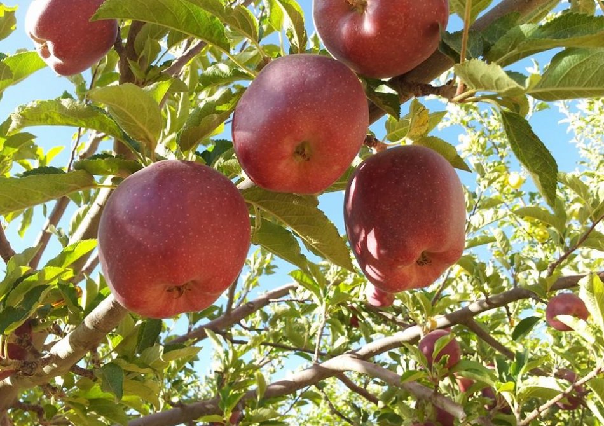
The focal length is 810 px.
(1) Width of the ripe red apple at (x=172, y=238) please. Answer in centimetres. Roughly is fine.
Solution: approximately 9 centimetres
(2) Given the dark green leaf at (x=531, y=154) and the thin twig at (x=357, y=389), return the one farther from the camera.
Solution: the thin twig
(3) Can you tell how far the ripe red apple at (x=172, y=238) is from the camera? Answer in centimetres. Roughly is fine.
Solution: approximately 45 centimetres
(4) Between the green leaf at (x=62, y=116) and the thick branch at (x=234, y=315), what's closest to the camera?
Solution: the green leaf
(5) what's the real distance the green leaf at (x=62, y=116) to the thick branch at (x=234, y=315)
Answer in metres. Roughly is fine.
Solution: approximately 0.56 metres
